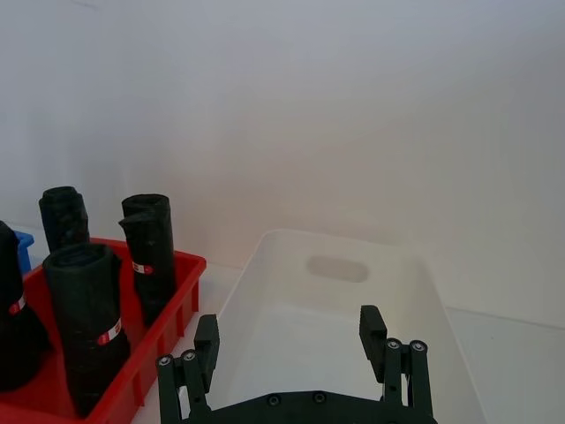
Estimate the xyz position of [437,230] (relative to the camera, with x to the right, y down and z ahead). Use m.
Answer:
(0.206, 0.023, 0.457)

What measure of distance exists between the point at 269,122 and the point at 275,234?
145 mm

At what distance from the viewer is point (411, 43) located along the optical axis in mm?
381

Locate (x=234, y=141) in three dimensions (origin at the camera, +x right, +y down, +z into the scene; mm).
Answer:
(-63, -95, 468)

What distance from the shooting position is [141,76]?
45.8cm

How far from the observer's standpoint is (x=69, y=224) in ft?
1.184

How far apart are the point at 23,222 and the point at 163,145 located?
0.320 meters

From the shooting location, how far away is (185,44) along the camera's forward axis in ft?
1.415

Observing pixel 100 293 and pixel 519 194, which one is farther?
pixel 519 194

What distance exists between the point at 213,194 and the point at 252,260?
0.545 feet

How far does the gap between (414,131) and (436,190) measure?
81 mm

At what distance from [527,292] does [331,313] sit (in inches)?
10.54

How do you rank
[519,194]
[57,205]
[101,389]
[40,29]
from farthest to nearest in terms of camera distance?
[40,29] → [519,194] → [57,205] → [101,389]

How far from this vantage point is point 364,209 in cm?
46.7

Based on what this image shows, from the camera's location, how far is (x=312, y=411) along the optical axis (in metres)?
0.106

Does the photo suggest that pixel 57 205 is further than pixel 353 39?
No

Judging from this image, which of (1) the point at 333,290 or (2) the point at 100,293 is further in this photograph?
(1) the point at 333,290

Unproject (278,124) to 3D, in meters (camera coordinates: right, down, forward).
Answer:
(-0.004, -0.113, 0.446)

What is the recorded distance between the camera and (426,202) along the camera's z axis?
1.462ft

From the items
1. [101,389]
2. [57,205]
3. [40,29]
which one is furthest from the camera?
[40,29]

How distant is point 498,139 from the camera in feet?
1.309

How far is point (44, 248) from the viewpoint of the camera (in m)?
0.547

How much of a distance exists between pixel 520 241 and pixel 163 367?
18.28 inches
